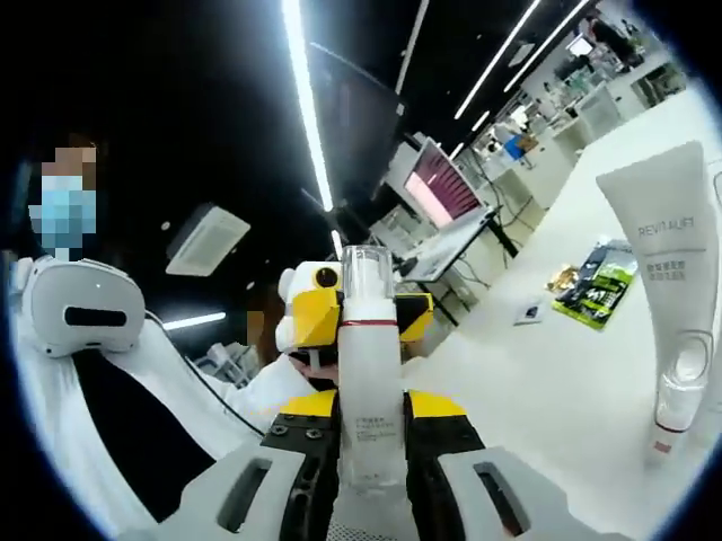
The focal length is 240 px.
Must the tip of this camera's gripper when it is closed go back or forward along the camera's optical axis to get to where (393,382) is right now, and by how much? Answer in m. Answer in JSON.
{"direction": "back", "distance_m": 0.030}

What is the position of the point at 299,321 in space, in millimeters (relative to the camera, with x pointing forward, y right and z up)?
(111, -37, -19)

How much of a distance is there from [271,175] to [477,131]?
4.35 metres

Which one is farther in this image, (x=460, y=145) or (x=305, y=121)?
(x=460, y=145)

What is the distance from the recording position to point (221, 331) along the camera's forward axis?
14.769ft

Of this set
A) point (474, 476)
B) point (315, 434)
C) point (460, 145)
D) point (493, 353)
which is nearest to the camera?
point (474, 476)

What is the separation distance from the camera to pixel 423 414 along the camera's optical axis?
0.271ft

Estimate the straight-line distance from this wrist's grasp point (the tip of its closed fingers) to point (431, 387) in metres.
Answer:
0.32

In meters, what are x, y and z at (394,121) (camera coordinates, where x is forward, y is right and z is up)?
(0.459, 0.042, 0.373)

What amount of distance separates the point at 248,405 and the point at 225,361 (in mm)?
5089

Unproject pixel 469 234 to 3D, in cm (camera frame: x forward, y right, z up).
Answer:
(56.0, 23.6, 11.9)

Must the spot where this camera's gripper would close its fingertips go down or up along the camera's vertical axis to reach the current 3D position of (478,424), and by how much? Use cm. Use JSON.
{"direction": "down", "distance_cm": 11.9}

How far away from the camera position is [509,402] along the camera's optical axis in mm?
226

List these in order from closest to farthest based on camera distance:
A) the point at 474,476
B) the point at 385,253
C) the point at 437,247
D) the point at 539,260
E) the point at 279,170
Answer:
the point at 474,476 → the point at 385,253 → the point at 539,260 → the point at 437,247 → the point at 279,170

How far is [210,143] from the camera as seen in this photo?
4.835 ft

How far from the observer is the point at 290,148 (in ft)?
7.52

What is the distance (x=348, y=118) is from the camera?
59.9 cm

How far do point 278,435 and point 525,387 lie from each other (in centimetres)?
27.7

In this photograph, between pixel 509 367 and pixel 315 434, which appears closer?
pixel 315 434

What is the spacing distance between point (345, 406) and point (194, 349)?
231.80 inches

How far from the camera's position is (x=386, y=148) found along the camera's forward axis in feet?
1.93

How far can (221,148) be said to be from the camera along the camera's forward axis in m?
1.62

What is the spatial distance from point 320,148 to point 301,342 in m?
2.81

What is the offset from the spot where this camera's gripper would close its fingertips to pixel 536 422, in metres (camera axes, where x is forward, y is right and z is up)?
(0.044, 0.153, -0.088)

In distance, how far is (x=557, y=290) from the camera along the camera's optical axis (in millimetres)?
302

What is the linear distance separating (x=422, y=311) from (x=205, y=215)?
261.4cm

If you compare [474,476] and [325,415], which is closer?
[474,476]
